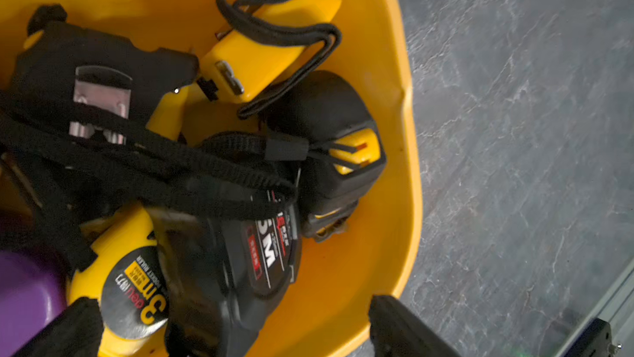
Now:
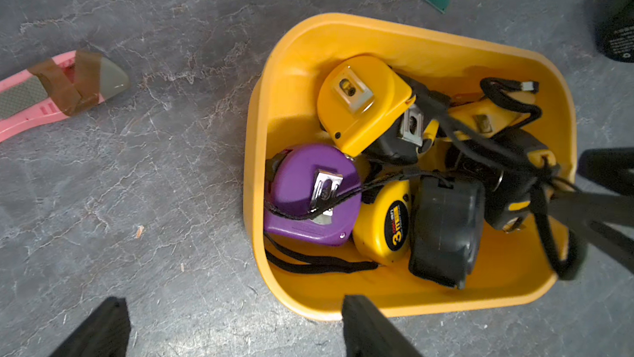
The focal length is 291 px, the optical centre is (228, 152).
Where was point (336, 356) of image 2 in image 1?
out of view
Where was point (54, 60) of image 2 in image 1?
out of view
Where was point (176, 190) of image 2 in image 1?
out of view
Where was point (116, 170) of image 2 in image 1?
out of view
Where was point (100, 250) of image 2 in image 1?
out of view
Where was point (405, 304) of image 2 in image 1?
out of view
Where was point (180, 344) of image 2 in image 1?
out of view
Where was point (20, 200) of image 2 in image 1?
out of view
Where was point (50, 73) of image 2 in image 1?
out of view
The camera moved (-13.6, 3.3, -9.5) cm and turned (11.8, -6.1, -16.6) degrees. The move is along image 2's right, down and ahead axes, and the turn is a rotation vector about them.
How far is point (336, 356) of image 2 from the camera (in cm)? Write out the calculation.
Match in image 1: out of view, so can't triangulate
Depth ≈ 23.9 cm
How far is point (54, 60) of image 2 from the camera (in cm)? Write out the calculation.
Match in image 1: out of view, so can't triangulate
Depth ≈ 17.7 cm
